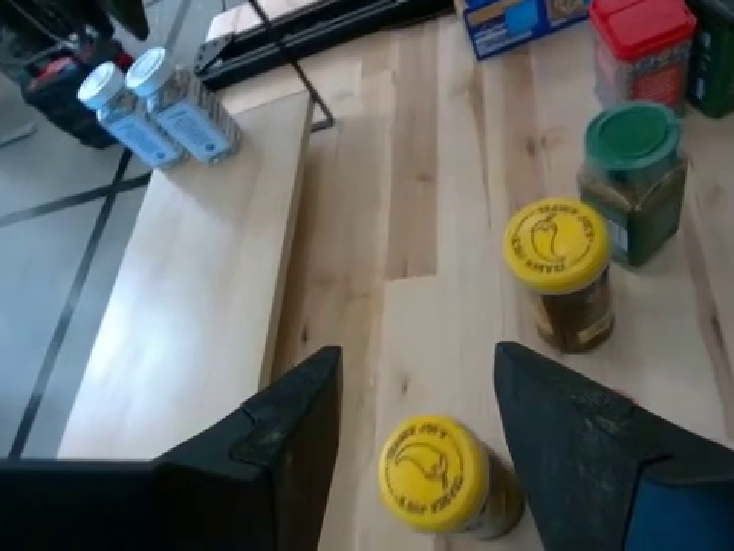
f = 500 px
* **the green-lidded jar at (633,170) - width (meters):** 0.056
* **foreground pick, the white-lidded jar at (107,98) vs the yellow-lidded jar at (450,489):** yellow-lidded jar
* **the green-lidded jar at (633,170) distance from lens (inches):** 9.6
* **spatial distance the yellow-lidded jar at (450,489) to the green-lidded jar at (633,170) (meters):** 0.176
